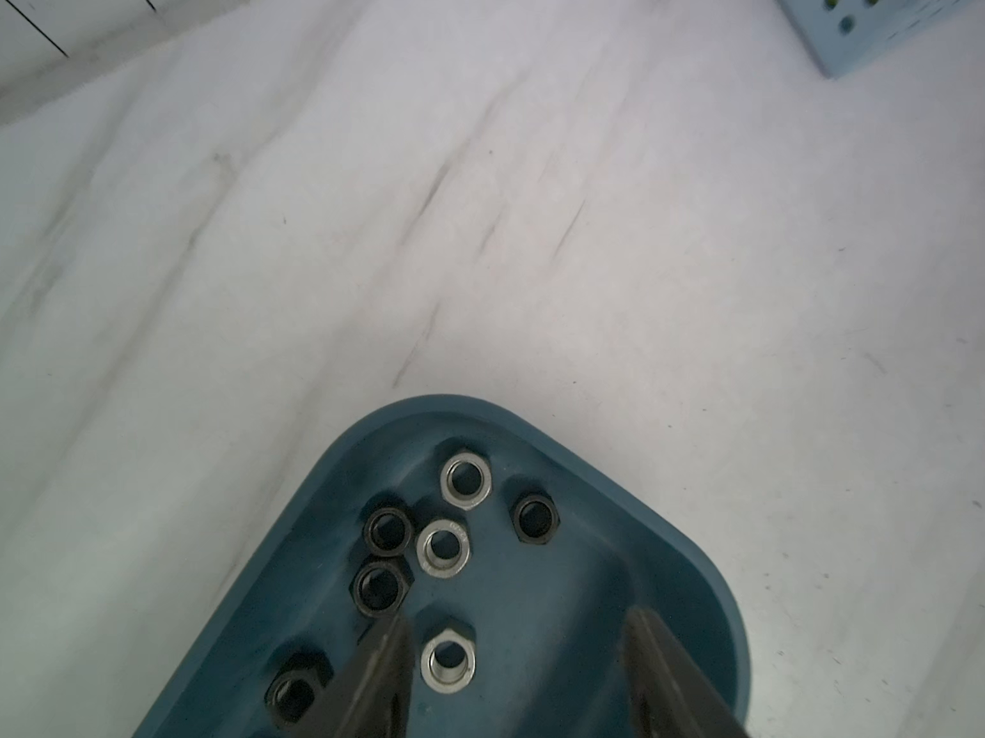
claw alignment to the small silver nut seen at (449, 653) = 26 millimetres to the left, 102 millimetres down
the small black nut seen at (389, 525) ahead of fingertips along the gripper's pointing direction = 84 millimetres
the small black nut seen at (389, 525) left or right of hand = Left
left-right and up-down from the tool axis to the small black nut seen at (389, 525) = 52 millimetres to the left, 52 millimetres down
